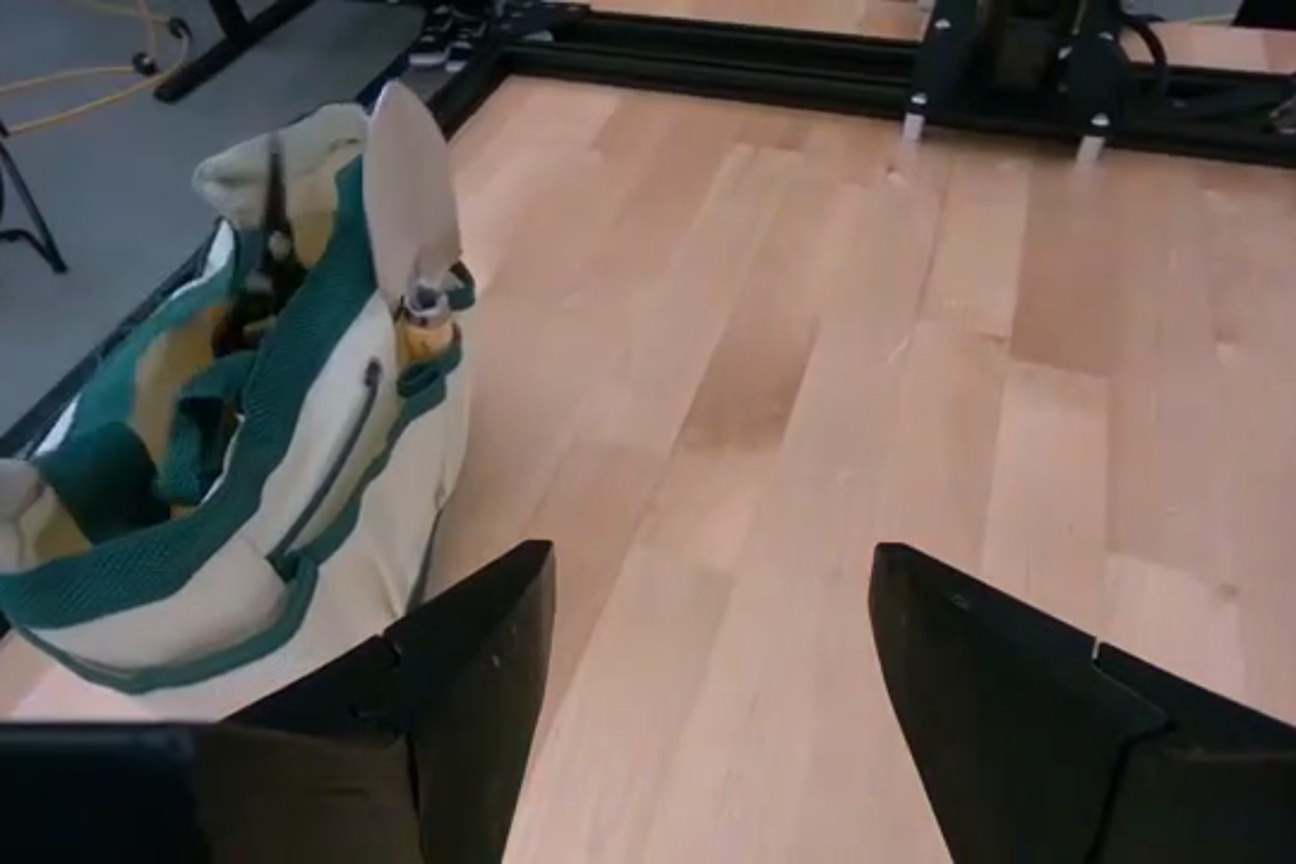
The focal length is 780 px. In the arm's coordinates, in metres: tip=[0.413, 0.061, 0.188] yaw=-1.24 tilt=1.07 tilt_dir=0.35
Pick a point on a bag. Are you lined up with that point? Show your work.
Bag: pixel (195, 548)
Going straight down, the gripper lands: below the picture
Gap right in the picture ≈ -0.121 m
Gap up in the picture ≈ 0.046 m
Picture right, in the arm's axes = (cos(yaw), sin(yaw)) = (cos(-1.24), sin(-1.24)) = (0.325, -0.946)
Picture up, in the arm's axes = (-sin(yaw), cos(yaw)) = (0.946, 0.325)
Move = gap right × picture right + gap up × picture up = -0.121 × (0.325, -0.946) + 0.046 × (0.946, 0.325) = (0.004, 0.129) m
New position = tip + move = (0.413, 0.061) + (0.004, 0.129) = (0.417, 0.190) m
Distance to move = √(0.004² + 0.129²) = 0.129 m
Lined up (within 0.02 m)? 0.129 ≥ 0.02, so no
